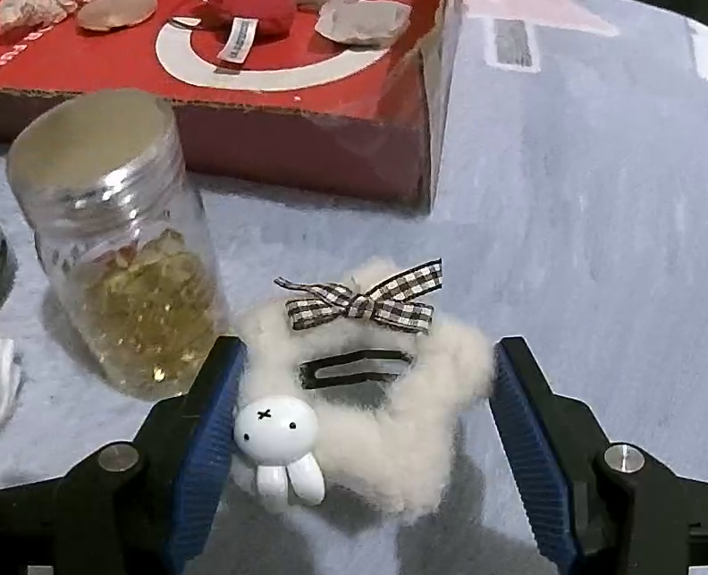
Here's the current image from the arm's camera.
What's the depth to the point at (60, 57)?
=> 27.1 cm
Which is closer to where the photo was taken from, the point at (583, 367) or the point at (299, 229)?
=> The point at (583, 367)
The point at (609, 58) closer than the point at (625, 539)?
=> No
Let me know the depth of the point at (463, 334).
=> 11.8 cm
Estimate the camera's range to the point at (2, 371).
=> 13.7 cm
What's the 3D distance the point at (583, 367) to the point at (463, 334)?
=> 6.2 cm
The point at (2, 371) to the point at (625, 539), how far?
=> 15.6 cm
